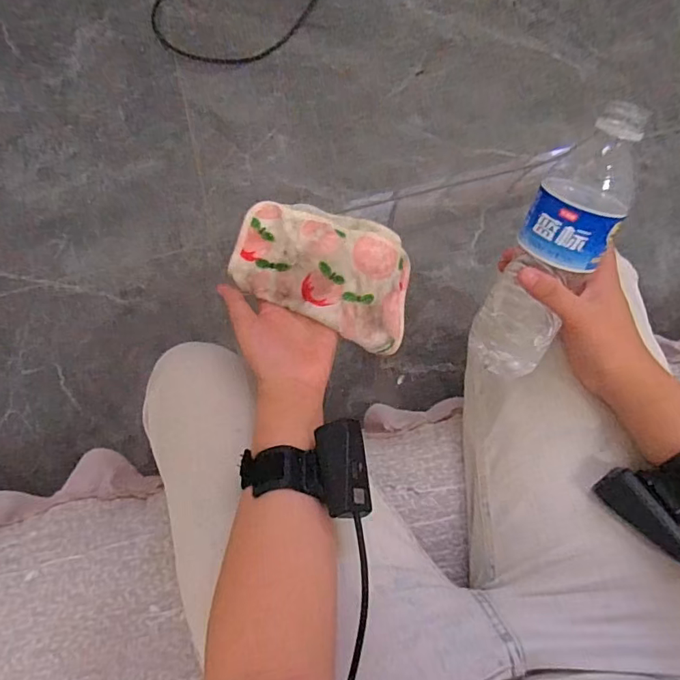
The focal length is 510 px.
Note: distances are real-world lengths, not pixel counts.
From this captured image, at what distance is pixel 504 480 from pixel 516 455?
0.082ft

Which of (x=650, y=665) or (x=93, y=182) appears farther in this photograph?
(x=93, y=182)

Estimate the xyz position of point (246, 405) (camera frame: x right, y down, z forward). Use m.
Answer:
(-0.087, 0.060, 0.468)

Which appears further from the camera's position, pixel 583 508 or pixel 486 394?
pixel 486 394

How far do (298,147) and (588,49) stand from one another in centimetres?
60.6

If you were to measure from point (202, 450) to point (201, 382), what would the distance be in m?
0.06

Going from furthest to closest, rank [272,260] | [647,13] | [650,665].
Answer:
[647,13]
[272,260]
[650,665]

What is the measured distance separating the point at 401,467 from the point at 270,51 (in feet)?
2.96

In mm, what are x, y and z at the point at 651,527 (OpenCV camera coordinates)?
(229, 138, 373)

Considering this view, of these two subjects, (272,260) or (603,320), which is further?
(272,260)

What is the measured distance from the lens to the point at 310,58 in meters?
1.02

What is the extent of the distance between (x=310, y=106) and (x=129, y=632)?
3.027 feet

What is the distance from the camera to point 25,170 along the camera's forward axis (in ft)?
3.34

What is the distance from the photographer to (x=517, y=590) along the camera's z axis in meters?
0.40

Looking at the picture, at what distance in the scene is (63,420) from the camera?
0.95 meters

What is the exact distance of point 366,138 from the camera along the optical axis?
1.01 meters

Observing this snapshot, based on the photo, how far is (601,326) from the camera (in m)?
0.38

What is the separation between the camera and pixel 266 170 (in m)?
1.00

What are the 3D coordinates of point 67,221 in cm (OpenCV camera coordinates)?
(-53.9, -23.5, 100.3)

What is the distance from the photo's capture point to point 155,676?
46.1 centimetres

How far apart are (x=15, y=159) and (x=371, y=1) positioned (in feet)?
2.58

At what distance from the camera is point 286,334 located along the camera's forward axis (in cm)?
46.2

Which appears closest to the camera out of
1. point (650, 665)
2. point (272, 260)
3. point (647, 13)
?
point (650, 665)
